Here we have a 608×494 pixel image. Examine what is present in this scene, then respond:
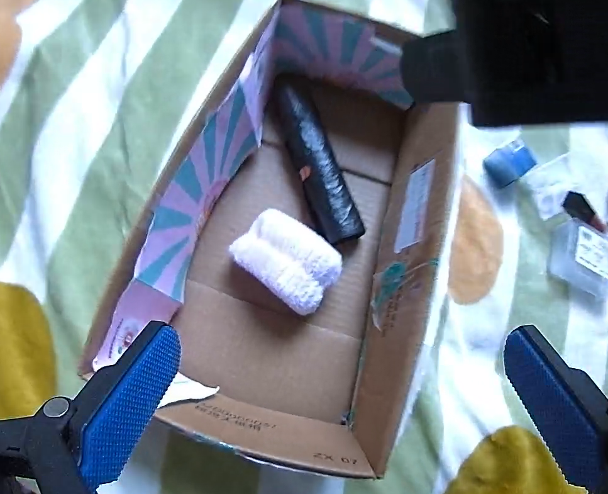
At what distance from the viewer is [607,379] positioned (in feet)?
1.00

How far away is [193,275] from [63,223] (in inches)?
5.24

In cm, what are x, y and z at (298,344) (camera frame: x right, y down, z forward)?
(-0.5, 7.5, 29.2)

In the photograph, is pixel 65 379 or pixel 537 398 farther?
pixel 65 379

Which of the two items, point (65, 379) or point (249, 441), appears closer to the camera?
point (249, 441)

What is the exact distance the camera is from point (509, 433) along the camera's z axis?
0.27 metres

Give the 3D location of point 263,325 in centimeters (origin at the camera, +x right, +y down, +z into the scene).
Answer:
(-3.1, 6.0, 29.4)

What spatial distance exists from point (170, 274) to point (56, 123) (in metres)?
0.21

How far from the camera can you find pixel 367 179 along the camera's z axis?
1.119 ft

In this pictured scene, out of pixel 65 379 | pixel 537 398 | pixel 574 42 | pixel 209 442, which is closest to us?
pixel 574 42

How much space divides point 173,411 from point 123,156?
0.754 ft

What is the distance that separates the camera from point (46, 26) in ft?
1.05

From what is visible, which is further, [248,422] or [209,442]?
[248,422]

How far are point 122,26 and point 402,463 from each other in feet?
1.66

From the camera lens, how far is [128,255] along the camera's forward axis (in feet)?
0.67

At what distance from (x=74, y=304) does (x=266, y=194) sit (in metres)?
0.19

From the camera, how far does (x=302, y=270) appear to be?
272 millimetres

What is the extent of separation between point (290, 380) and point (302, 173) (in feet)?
0.55

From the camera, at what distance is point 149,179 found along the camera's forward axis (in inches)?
12.41

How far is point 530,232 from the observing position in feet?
1.13

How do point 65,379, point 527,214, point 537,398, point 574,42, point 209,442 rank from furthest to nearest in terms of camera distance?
point 527,214
point 65,379
point 209,442
point 537,398
point 574,42

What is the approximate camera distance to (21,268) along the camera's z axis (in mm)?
290

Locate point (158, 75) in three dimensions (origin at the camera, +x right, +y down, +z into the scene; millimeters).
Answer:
(-148, -165, 338)
